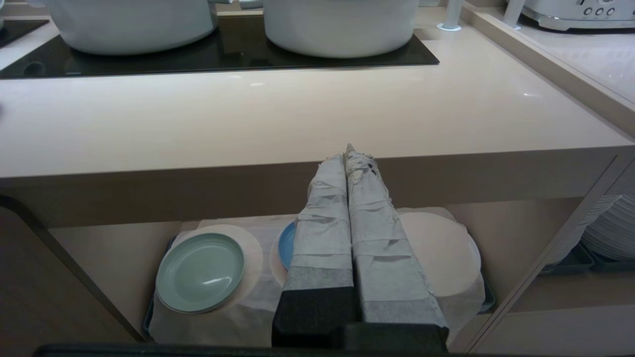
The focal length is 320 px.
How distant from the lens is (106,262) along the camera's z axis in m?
0.560

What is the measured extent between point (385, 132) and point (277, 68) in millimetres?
263

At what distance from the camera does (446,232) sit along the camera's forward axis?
80.5cm

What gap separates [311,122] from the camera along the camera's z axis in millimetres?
433

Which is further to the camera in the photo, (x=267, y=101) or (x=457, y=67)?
(x=457, y=67)

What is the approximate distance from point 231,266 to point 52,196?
0.409m

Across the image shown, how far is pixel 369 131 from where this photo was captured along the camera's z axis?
0.416 metres

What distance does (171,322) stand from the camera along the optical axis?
2.168ft

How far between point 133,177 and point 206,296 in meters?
0.407

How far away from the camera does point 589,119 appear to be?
0.440 metres

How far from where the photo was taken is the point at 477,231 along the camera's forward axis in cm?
78.2

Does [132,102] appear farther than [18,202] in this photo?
Yes

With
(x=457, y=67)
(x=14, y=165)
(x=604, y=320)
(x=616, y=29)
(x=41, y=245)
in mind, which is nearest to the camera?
(x=14, y=165)

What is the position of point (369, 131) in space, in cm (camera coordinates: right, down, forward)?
(6.5, -6.5, 41.8)

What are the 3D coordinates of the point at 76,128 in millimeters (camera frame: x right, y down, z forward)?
(-327, -70, 425)

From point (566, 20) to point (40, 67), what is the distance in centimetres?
107.7

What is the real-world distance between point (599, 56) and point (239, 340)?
92.3 cm

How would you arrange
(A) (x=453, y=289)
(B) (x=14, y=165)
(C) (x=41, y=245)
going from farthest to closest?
(A) (x=453, y=289), (C) (x=41, y=245), (B) (x=14, y=165)

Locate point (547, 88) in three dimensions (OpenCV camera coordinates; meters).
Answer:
(0.369, -0.151, 0.513)

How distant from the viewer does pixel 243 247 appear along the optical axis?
0.767 meters

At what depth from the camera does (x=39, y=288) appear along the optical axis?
478mm

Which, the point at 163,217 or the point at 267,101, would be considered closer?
the point at 163,217

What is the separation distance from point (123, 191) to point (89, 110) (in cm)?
17.7
